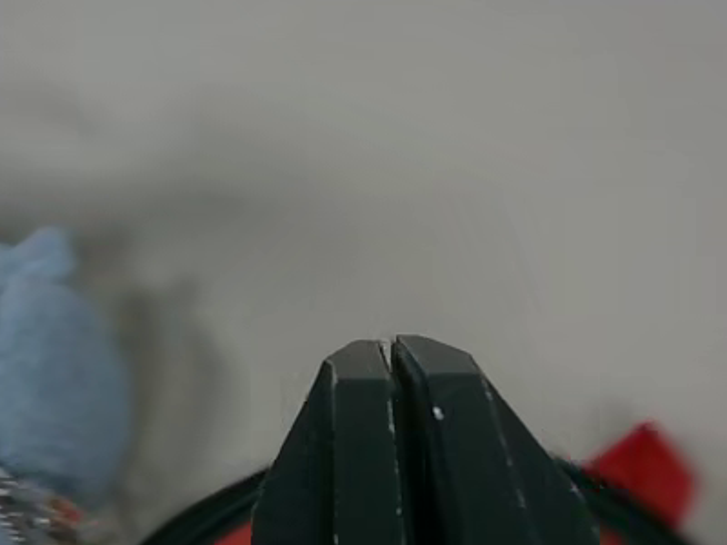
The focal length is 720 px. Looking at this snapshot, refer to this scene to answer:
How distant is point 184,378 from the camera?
0.238m

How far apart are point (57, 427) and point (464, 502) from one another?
0.475ft

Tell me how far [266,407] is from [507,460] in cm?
16.6

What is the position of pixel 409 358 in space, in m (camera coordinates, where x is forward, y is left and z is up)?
(0.087, -0.005, -0.010)

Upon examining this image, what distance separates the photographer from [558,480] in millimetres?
70

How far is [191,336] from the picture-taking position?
249mm

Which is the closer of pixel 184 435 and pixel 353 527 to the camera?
pixel 353 527

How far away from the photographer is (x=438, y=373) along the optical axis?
8.1 cm

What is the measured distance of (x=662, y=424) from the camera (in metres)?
0.202

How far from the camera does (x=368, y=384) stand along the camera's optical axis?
8.0 centimetres

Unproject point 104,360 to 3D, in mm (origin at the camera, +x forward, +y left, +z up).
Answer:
(196, 73, -25)

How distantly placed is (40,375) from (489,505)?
0.149 metres

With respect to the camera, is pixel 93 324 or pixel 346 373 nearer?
pixel 346 373

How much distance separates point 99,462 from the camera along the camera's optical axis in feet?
0.613

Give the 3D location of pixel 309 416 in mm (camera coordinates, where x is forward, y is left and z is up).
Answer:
(79, 6, -16)

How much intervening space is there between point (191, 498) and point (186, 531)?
0.110ft

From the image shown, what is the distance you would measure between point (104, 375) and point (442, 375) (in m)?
0.140

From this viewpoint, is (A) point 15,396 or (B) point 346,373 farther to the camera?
(A) point 15,396

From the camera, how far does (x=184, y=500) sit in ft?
0.687

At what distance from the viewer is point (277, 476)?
0.071 meters

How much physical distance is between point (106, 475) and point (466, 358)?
0.140 m
